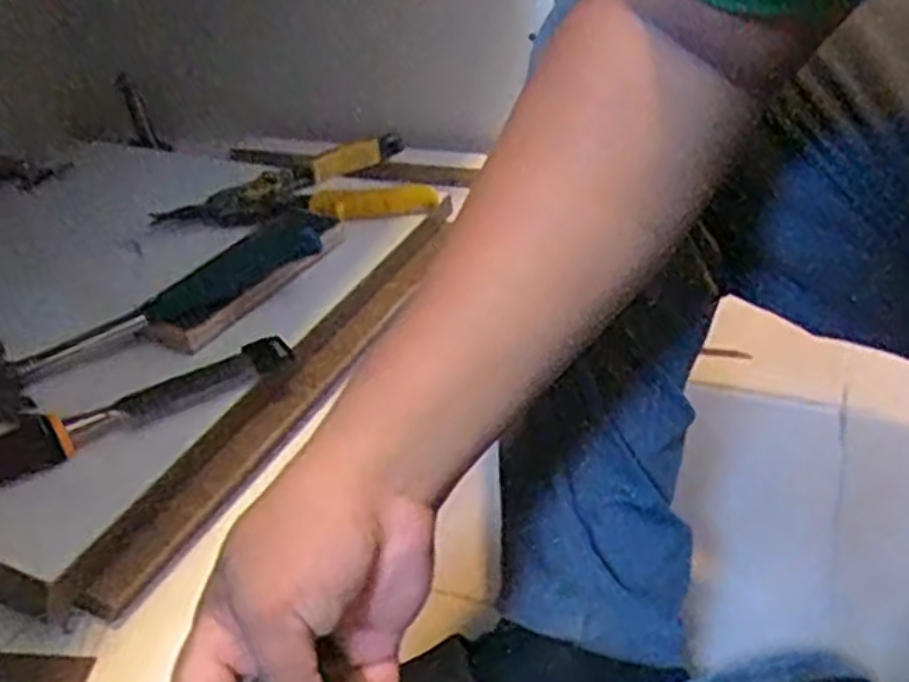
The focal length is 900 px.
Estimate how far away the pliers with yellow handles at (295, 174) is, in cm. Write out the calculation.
Edges: (151, 221), (437, 192)
Real size: about 24.4 cm
Size in pixels = sqrt((437 - 151)^2 + (221 - 192)^2) = 287 px
Depth = focal length * real size / size in pixels = 900 * 24.4 / 287 = 76.5 cm
